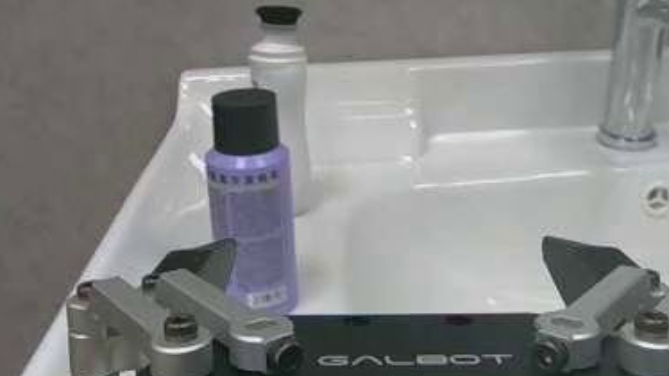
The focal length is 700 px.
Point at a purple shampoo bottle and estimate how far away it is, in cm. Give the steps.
Position in the image: (247, 162)
Opposite edges: (210, 204), (292, 198)
Size in pixels = sqrt((292 - 210)^2 + (204 - 198)^2) = 82 px
True size ≈ 4.3 cm
Depth = focal length * true size / size in pixels = 700 * 4.3 / 82 = 36.7 cm
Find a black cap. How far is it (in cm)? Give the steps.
Position in the image: (242, 110)
Opposite edges: (213, 123), (275, 119)
Size in pixels = sqrt((275 - 213)^2 + (123 - 119)^2) = 62 px
True size ≈ 3.1 cm
Depth = focal length * true size / size in pixels = 700 * 3.1 / 62 = 35.0 cm
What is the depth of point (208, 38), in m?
0.633
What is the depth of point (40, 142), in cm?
65.6
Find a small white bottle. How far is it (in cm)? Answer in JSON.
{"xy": [278, 63], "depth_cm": 46.0}
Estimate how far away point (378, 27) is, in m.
0.638
